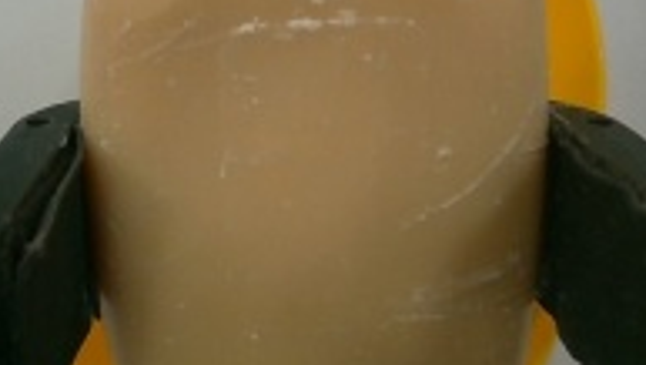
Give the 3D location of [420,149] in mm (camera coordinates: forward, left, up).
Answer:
(80, -10, 4)

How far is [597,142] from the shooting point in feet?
0.294

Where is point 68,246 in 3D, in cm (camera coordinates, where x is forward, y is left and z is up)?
(8.2, 2.9, -0.7)

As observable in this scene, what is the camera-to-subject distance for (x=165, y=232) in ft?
0.268

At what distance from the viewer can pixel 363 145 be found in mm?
79

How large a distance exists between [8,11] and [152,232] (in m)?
0.129

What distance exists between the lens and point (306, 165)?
79 mm

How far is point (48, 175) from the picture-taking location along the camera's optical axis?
0.080 metres

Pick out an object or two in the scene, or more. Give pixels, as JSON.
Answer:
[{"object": "yellow toy", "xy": [574, 11]}]

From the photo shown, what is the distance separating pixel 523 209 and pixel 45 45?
0.452 ft

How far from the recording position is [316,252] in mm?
81

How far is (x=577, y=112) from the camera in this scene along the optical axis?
0.327 ft

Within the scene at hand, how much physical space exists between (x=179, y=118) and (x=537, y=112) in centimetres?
4.2

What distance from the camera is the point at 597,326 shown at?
0.282 ft

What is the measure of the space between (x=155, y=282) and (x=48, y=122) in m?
0.026
